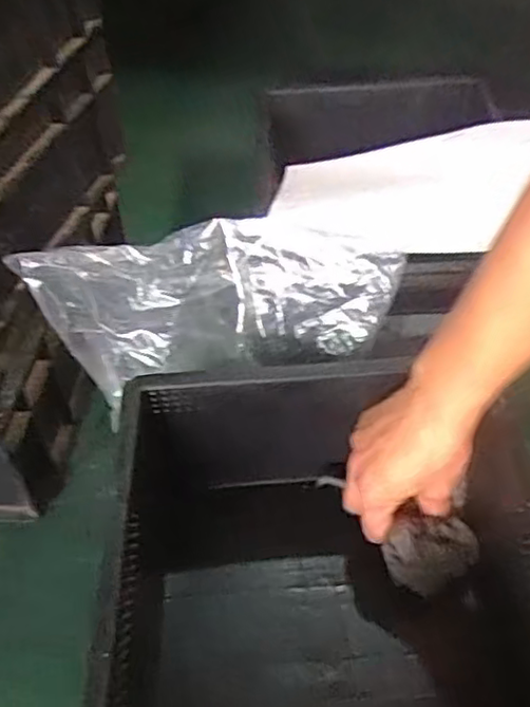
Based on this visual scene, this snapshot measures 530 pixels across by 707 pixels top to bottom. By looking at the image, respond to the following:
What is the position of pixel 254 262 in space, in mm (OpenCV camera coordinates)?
(-7, -67, 522)

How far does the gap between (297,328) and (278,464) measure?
0.343 ft

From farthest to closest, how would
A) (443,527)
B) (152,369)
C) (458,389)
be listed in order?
(152,369) → (443,527) → (458,389)

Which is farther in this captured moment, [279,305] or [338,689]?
[279,305]

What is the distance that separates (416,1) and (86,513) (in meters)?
1.133

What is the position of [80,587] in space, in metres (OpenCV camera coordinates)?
(-0.127, 0.161, 0.484)

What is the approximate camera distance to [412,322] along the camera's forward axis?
0.596 meters

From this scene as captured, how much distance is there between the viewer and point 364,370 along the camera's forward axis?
470mm

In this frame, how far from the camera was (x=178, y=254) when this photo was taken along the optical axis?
1.681ft

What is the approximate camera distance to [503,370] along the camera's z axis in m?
0.385

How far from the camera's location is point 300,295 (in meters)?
0.517

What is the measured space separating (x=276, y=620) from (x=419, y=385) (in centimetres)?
18.1

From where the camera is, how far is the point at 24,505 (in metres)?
0.526

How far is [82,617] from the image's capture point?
469 millimetres

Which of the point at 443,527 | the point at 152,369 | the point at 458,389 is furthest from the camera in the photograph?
the point at 152,369

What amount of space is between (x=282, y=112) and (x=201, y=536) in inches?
19.06

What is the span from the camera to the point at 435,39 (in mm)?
1382

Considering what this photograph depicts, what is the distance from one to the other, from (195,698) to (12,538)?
18.8 cm

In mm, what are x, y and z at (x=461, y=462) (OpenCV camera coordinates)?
(119, 66, 428)

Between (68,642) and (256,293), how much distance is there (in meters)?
0.272

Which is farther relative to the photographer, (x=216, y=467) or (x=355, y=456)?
(x=216, y=467)

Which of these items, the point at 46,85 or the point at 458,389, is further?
the point at 46,85

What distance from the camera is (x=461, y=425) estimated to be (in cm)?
41.1
